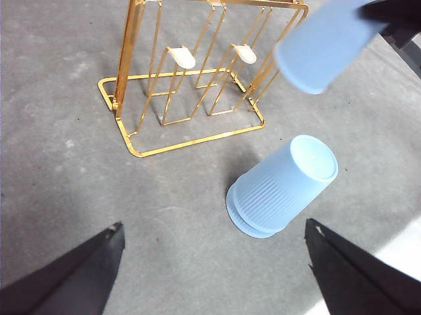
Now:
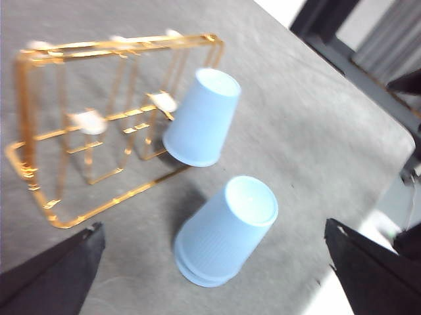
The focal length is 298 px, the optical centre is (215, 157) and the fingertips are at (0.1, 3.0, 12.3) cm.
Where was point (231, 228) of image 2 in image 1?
[290, 178]
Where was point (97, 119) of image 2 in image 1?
[190, 55]
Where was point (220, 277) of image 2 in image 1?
[266, 229]
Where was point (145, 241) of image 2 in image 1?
[203, 184]
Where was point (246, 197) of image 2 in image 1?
[309, 154]
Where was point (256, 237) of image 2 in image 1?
[311, 192]
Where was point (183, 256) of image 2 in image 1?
[235, 202]
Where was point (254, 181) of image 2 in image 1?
[318, 142]
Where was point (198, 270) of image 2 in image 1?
[247, 216]
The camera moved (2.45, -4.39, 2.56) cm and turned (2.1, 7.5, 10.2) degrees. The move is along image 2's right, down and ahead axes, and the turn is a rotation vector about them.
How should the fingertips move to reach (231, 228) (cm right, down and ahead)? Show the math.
Match in image 1: (290, 178)
Lens distortion: small
Corrected for the turn = (290, 178) rotated by (-2.1, -7.5, -10.2) degrees = (253, 178)
Shift in y = 178 - 228 = -50 px
Pixels from centre = 178 - 157 = 21 px
Depth = (focal length * move down - pixels from centre * move ahead) / shift = (298 * (-4.39) - 21 * 2.56) / (-50) = (-1308.22 - 53.76) / (-50) = -1361.98 / (-50) = 27.2 cm
Right of the camera = (x - centre x) * depth / focal length = (231 - 215) * 27.2 / 298 = 1.5 cm
Down from the camera = (y - centre y) * depth / focal length = (228 - 157) * 27.2 / 298 = 6.5 cm
From the fingertips = (right, down, depth) - fingertips = (1.5, 6.5, 27.2) - (0.1, 3.0, 12.3) = (1.4, 3.5, 14.9) cm
If I closed now, would that point be between the fingertips? no
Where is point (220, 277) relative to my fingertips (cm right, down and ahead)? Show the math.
Match in image 1: (266, 229)
Lens distortion: small
Corrected for the turn = (266, 229) rotated by (-2.1, -7.5, -10.2) degrees = (240, 233)
Shift in y = 233 - 277 = -44 px
Pixels from centre = 233 - 157 = 76 px
Depth = (focal length * move down - pixels from centre * move ahead) / shift = (298 * (-4.39) - 76 * 2.56) / (-44) = (-1308.22 - 194.56) / (-44) = -1502.78 / (-44) = 34.2 cm
Right of the camera = (x - centre x) * depth / focal length = (220 - 215) * 34.2 / 298 = 0.6 cm
Down from the camera = (y - centre y) * depth / focal length = (277 - 157) * 34.2 / 298 = 13.8 cm
From the fingertips = (right, down, depth) - fingertips = (0.6, 13.8, 34.2) - (0.1, 3.0, 12.3) = (0.5, 10.8, 21.9) cm
If I closed now, would that point be between the fingertips? no
